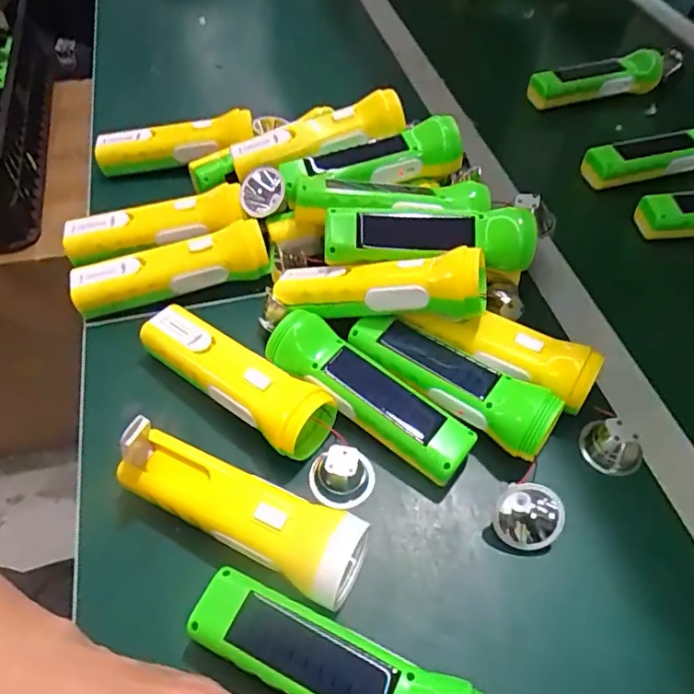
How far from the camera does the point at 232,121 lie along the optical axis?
1.892 ft

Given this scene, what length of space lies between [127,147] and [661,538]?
0.61 m

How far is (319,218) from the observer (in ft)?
1.51

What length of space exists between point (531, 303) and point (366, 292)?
18.4cm

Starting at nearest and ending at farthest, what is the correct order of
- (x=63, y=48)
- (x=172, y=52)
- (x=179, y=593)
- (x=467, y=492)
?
(x=179, y=593), (x=467, y=492), (x=172, y=52), (x=63, y=48)

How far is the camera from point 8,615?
0.975 feet

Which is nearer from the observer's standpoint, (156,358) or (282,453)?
(282,453)

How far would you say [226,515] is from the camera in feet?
1.09

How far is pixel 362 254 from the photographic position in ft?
1.40

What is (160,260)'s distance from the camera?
0.47m

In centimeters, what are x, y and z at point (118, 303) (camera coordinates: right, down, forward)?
(-19.4, -3.7, 46.3)

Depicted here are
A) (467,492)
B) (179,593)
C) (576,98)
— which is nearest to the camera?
(179,593)

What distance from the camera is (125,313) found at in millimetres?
463

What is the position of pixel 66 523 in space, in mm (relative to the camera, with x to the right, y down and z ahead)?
(-572, 360, 1113)

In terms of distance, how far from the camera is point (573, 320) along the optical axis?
19.83 inches

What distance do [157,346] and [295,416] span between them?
0.13 m

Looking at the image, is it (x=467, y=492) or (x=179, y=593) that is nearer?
(x=179, y=593)

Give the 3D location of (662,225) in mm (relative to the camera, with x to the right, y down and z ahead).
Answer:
(307, -118, 531)

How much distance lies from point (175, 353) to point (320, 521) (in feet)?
0.56

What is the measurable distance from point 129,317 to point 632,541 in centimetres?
42.2

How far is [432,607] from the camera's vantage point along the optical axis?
1.130ft

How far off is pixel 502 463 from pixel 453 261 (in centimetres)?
15.1

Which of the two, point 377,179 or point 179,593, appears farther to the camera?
point 377,179
